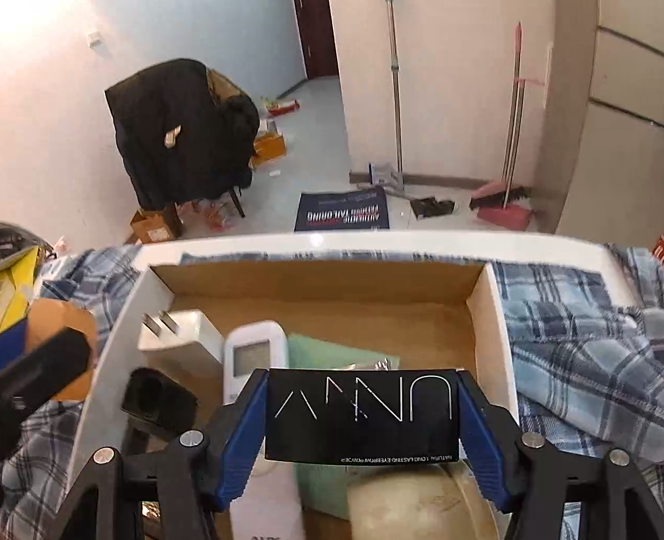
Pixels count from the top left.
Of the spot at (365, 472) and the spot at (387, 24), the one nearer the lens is the spot at (365, 472).
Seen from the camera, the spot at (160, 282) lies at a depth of 22.7 cm.
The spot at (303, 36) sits 327.6 cm from the camera.
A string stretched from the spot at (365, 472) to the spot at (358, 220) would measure 138.8 cm.
